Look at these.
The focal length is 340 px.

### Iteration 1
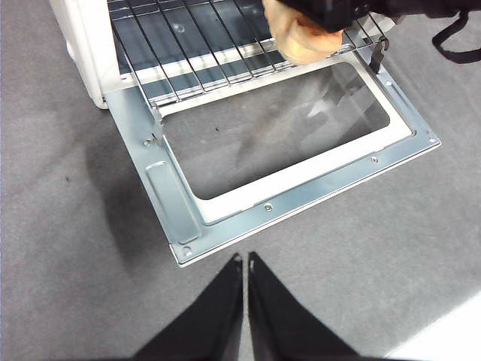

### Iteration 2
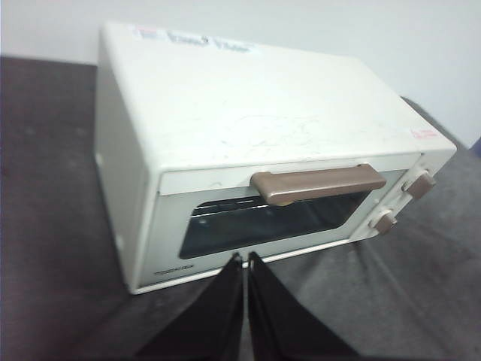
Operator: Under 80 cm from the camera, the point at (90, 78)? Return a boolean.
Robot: true
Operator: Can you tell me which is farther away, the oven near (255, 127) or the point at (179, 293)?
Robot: the point at (179, 293)
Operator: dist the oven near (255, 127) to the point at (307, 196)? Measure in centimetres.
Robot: 7.4 cm
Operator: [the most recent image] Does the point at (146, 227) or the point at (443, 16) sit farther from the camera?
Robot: the point at (443, 16)
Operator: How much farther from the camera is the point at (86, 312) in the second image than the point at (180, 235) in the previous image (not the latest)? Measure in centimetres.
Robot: 8.7 cm
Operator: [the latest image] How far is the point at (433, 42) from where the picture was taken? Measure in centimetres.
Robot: 93.2 cm
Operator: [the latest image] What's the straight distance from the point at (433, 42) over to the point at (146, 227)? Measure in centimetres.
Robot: 97.8 cm
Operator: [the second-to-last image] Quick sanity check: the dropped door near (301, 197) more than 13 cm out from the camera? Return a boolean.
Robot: true
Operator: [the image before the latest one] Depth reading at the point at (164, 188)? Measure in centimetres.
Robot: 26.8 cm
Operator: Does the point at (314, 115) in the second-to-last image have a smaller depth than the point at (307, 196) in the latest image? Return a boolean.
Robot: false
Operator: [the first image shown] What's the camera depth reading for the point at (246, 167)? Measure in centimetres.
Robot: 34.3 cm
